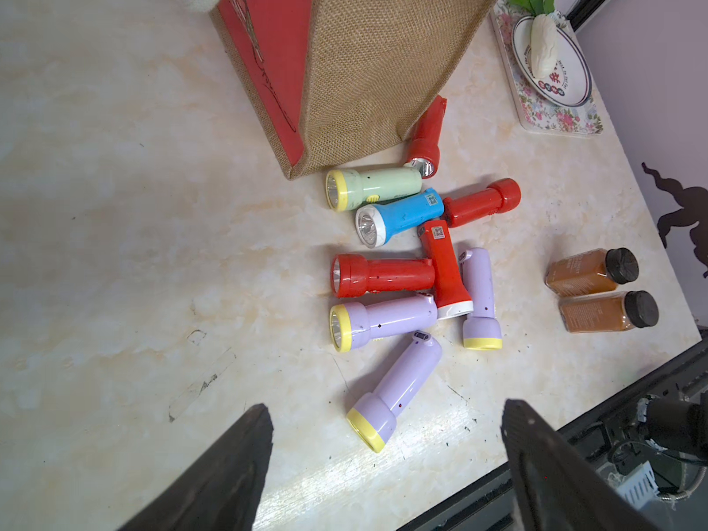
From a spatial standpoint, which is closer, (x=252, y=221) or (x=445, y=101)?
(x=252, y=221)

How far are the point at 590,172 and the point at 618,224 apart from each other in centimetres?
10.7

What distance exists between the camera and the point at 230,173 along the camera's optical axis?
0.34 metres

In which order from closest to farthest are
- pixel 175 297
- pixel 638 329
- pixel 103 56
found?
pixel 175 297 < pixel 103 56 < pixel 638 329

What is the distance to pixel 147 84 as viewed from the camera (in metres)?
0.34

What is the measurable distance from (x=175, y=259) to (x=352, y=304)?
17.9 centimetres

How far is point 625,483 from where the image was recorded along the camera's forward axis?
0.39 m

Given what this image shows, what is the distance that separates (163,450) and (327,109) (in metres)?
0.32

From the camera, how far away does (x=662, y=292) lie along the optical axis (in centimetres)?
50.6

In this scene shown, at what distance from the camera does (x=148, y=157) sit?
32.7 centimetres

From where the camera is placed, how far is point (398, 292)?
0.37 m

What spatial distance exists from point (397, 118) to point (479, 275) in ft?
0.72

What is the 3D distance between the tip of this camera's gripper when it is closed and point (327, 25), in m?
0.23

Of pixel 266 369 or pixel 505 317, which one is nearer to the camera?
pixel 266 369

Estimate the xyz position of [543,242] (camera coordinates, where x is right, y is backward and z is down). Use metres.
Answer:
(0.311, -0.451, -0.036)

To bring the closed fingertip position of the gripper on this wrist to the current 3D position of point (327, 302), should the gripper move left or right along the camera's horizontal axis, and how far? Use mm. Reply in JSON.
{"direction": "left", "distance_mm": 38}

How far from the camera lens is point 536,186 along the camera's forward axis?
47.4cm

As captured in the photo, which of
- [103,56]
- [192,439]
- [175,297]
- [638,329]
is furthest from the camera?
[638,329]

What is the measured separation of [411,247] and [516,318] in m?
0.18

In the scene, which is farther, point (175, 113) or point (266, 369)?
point (175, 113)

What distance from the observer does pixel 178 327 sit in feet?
0.99

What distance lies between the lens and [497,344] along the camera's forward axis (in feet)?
1.10

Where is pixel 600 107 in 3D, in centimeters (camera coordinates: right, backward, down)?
(54.3, -58.4, -32.6)

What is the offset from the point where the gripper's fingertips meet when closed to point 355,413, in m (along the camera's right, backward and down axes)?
(-0.007, -0.198, 0.087)

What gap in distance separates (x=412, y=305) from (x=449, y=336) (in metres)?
0.08

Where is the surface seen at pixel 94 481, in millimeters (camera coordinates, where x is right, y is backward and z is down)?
(-204, -265, 160)

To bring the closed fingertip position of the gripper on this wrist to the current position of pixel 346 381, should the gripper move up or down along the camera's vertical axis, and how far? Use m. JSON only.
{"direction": "down", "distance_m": 0.070}
